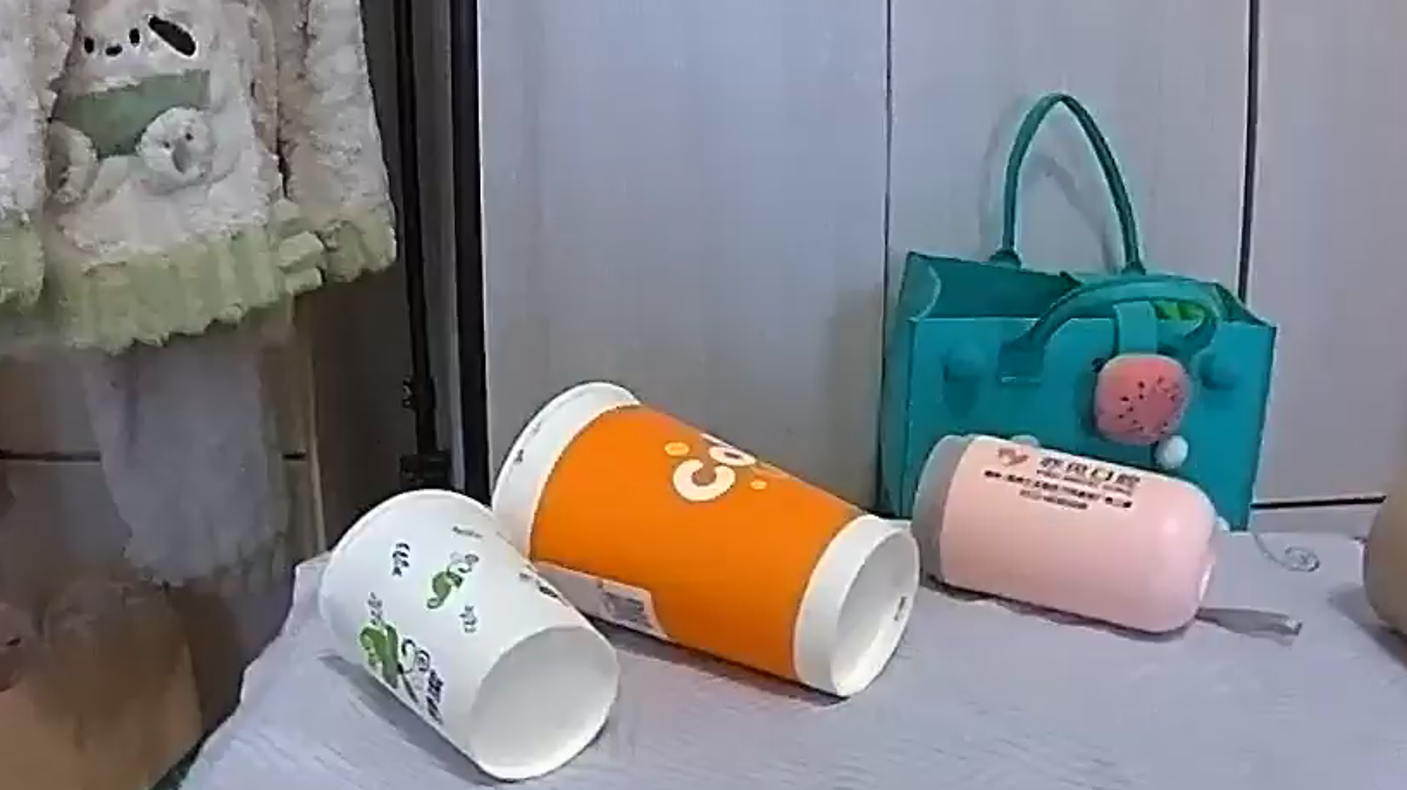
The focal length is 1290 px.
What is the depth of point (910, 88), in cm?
103.3
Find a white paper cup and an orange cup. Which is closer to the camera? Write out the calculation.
White paper cup: pixel (429, 592), depth ≈ 38.3 cm
Orange cup: pixel (669, 530), depth ≈ 43.6 cm
Depths: 38.3 < 43.6
Answer: white paper cup
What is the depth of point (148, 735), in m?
1.089
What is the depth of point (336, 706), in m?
0.416
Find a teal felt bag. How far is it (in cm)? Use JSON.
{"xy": [1128, 367], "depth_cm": 89.0}
